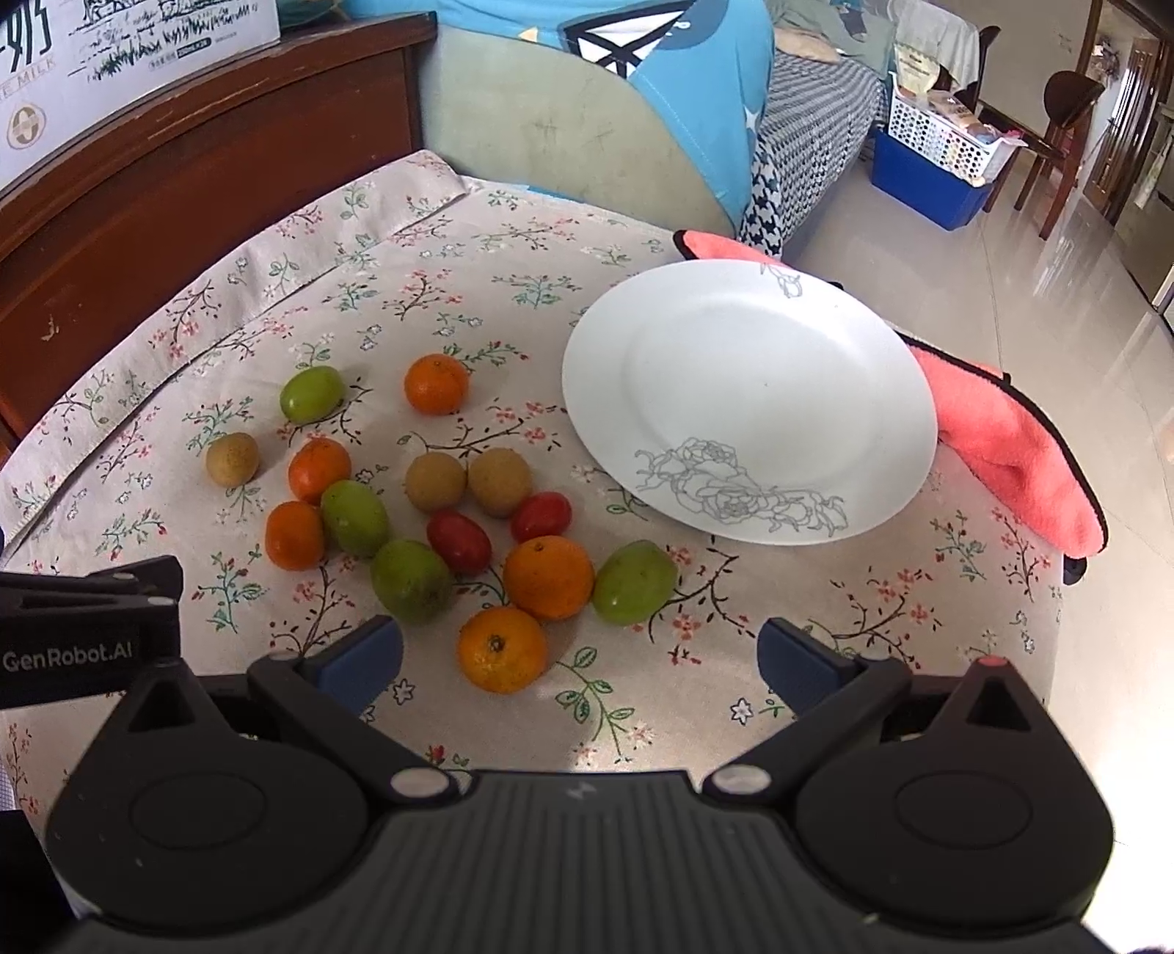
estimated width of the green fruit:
1.3 inches
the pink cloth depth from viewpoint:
9.6 inches
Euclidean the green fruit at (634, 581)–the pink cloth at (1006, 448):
9.5 inches
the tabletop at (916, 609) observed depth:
8.5 inches
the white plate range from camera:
10.8 inches
